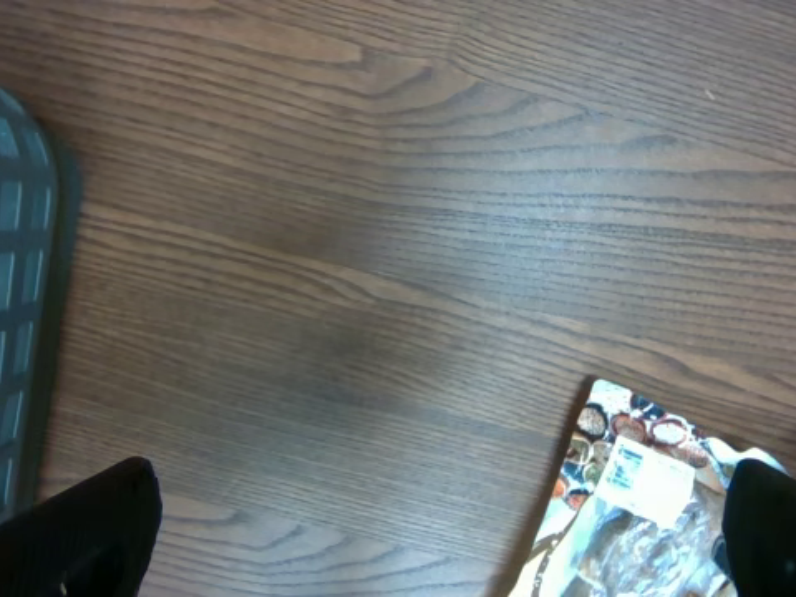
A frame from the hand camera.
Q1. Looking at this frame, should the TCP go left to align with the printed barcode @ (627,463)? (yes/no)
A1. no

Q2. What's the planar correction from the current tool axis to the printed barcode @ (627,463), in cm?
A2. 12.1 right, 16.7 down

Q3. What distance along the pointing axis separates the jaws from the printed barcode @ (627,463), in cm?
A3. 18.6

